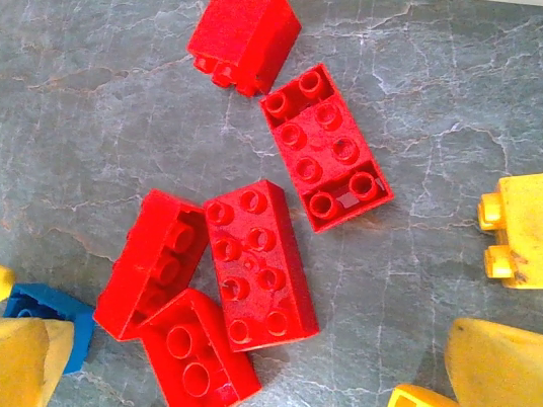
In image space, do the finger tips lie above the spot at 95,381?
Yes.
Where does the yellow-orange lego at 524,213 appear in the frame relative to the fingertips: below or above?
The yellow-orange lego at 524,213 appears above the fingertips in the frame.
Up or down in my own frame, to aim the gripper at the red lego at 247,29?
In the gripper's frame, pointing straight at the red lego at 247,29 requires the gripper to move up.
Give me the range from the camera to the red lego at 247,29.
About 0.167 m from the camera.
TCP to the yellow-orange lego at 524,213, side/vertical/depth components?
Estimate: 0.078 m to the right, 0.018 m up and 0.028 m forward.
